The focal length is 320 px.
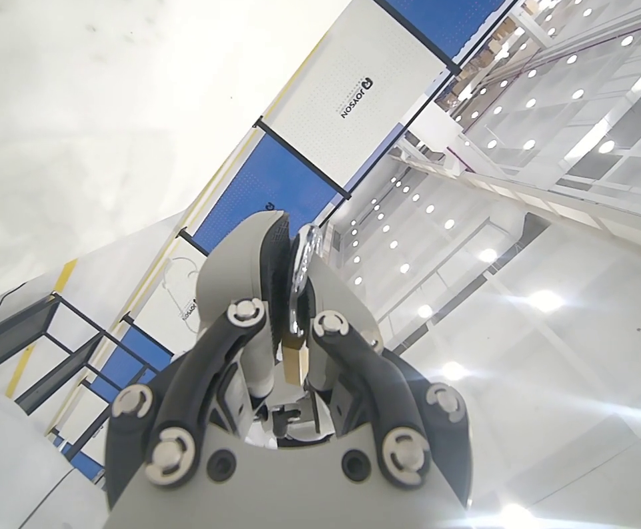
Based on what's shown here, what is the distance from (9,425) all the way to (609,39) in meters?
12.346

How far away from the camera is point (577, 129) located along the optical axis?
7613 mm

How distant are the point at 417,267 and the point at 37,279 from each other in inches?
379.24

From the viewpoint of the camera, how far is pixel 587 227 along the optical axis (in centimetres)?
696.0

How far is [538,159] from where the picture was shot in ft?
27.028

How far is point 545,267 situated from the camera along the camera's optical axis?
7525mm

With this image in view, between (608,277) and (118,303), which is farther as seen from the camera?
(608,277)

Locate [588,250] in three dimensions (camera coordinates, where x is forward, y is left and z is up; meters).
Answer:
(6.799, -5.588, 0.286)

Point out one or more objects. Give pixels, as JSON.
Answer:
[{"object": "lock", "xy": [294, 363]}]

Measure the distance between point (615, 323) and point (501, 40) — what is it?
388.70 inches

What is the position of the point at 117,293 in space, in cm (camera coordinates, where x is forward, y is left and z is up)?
(326.4, 217.6, -32.2)

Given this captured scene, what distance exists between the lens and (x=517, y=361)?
715.4 cm

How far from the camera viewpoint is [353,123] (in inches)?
109.96

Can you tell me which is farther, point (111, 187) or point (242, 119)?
point (242, 119)

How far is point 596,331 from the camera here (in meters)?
6.108

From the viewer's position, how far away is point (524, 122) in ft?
30.768

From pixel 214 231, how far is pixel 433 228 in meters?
8.544

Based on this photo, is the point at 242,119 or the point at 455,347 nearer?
the point at 242,119
